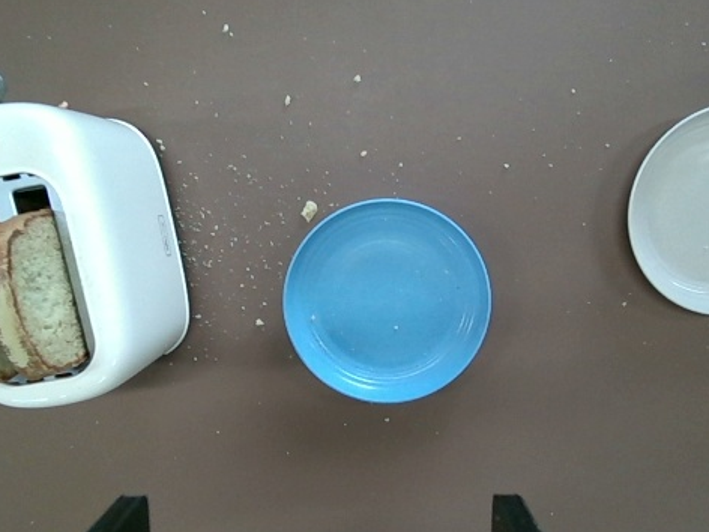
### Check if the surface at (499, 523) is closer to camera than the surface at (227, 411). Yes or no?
yes

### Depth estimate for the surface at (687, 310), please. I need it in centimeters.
Depth: 57.2 cm.

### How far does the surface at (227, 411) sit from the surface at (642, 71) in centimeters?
About 52.3 cm apart.

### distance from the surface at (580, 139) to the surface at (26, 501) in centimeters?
Approximately 68.3 cm.

